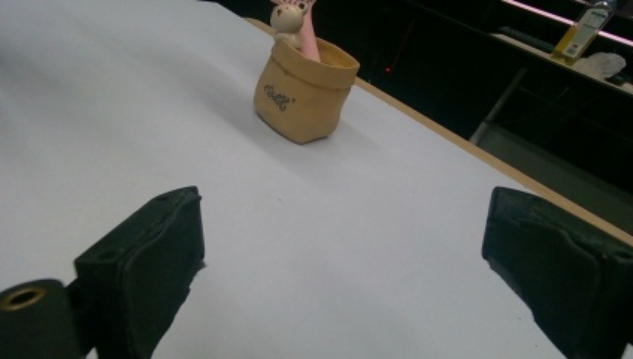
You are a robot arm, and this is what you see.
the tan sack-shaped cup aperture needed: 3.0 inches
